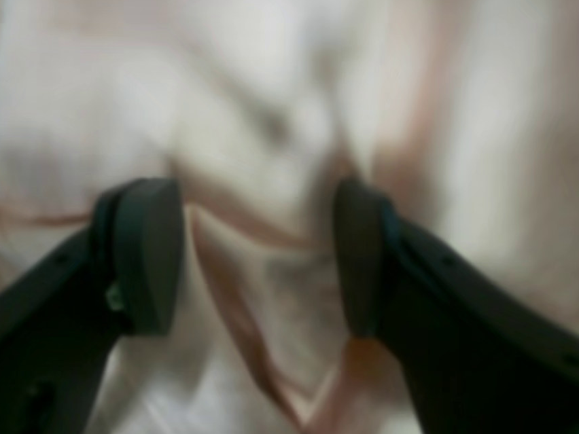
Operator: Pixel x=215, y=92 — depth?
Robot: around 10.3 cm
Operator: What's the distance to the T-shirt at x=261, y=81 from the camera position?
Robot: around 10.5 cm
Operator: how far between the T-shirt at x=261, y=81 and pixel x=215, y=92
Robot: around 1.3 cm
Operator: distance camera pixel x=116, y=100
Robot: around 10.3 cm
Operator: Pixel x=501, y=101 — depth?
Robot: around 9.8 cm
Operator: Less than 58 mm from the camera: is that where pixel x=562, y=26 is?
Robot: no
